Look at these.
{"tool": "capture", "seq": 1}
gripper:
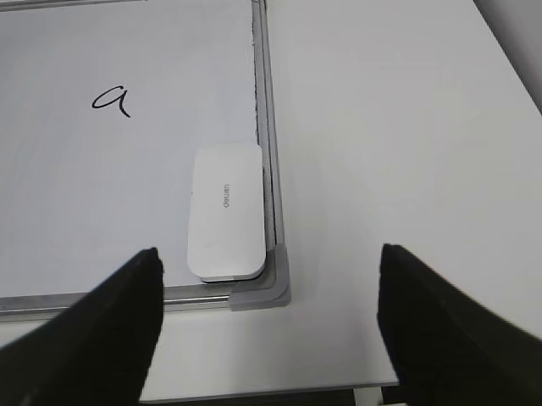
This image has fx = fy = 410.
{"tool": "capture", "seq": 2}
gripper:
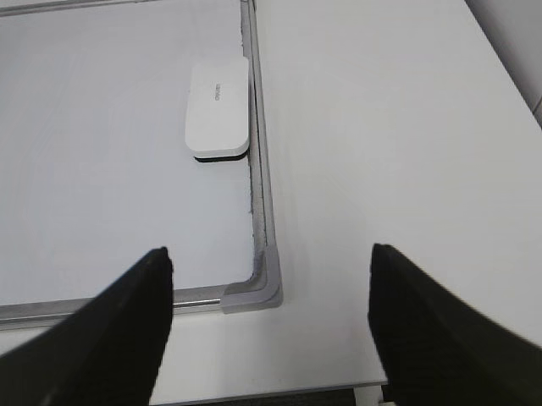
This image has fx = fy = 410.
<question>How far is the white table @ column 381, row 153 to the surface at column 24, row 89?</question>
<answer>They're about 420 millimeters apart.</answer>
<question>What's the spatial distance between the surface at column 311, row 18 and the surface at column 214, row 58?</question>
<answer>It's about 146 millimeters.</answer>
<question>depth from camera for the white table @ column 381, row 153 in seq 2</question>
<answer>Approximately 416 millimeters.</answer>
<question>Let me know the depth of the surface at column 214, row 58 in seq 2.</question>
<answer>Depth: 504 millimeters.</answer>
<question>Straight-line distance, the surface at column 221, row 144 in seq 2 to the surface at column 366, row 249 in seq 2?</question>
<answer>Somewhere around 167 millimeters.</answer>
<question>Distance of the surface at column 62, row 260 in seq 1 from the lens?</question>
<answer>360 millimeters from the camera.</answer>
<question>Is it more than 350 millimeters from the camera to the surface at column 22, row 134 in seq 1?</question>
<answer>yes</answer>
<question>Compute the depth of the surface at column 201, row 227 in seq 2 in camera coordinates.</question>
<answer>374 millimeters or so.</answer>
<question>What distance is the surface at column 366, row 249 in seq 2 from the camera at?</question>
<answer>Roughly 357 millimeters.</answer>
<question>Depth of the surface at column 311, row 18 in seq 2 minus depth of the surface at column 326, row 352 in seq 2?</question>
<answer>by 240 millimeters</answer>
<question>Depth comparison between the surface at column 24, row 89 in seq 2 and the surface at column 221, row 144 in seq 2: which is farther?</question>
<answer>I think the surface at column 24, row 89 in seq 2.</answer>
